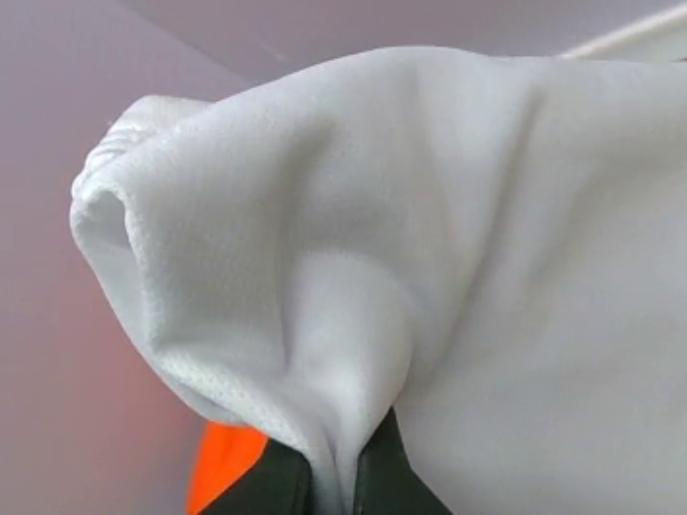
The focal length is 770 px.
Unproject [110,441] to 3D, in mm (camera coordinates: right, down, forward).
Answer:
(-141, 112, 461)

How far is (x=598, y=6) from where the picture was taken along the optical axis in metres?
0.452

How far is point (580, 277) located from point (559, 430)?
0.098ft

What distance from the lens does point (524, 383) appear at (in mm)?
142

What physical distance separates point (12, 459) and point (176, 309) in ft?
1.193

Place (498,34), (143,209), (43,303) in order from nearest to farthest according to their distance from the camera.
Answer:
1. (143,209)
2. (43,303)
3. (498,34)

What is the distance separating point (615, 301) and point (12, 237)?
0.384 meters

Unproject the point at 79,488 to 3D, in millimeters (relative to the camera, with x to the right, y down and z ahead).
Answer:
(-154, 135, 442)

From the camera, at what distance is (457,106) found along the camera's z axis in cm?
14.1

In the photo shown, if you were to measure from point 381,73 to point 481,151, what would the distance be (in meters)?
0.023

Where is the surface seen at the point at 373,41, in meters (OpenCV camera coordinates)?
(0.021, -0.142, 0.518)

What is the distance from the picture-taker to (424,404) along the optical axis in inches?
5.39

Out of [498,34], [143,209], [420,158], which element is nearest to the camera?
[143,209]

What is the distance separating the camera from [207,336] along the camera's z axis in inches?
4.52

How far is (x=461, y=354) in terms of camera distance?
0.141 metres

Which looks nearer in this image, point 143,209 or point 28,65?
point 143,209

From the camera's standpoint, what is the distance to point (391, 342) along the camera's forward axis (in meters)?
0.124

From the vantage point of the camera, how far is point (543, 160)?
0.475ft

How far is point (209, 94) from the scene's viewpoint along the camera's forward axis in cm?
55.9

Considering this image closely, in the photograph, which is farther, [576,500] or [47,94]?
[47,94]

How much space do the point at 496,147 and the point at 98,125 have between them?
403 millimetres

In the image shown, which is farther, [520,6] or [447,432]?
[520,6]

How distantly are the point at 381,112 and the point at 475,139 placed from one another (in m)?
0.020
